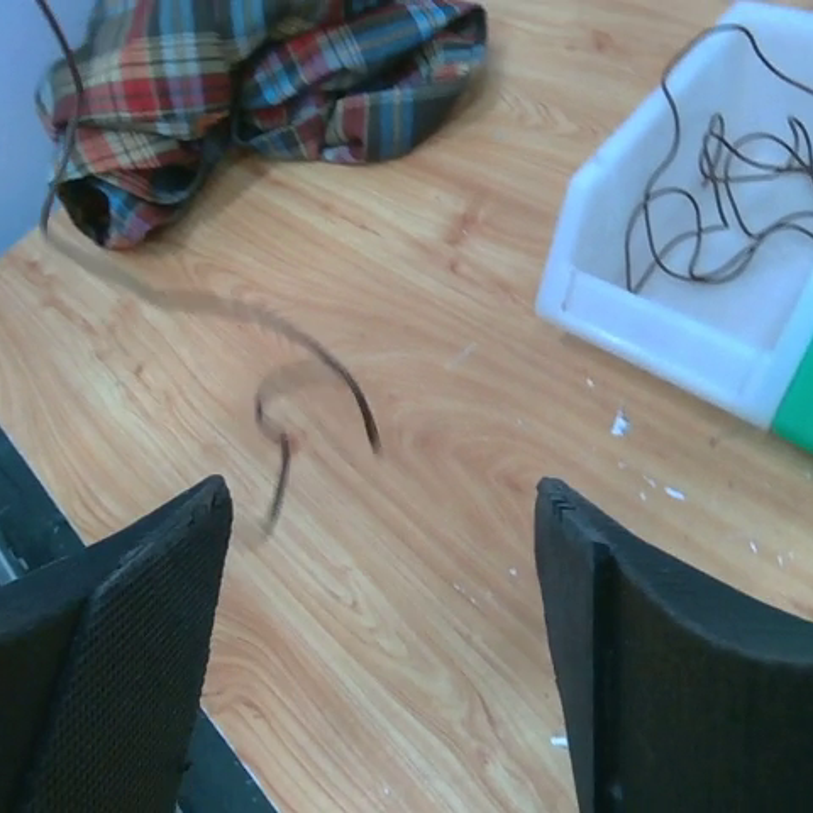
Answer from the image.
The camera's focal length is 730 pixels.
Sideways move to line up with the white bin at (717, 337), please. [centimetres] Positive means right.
+13
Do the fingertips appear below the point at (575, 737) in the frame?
no
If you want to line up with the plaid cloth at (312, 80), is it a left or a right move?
left
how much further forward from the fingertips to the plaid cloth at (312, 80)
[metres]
0.39
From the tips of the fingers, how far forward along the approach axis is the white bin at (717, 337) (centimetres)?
14
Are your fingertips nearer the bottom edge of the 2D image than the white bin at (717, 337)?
yes
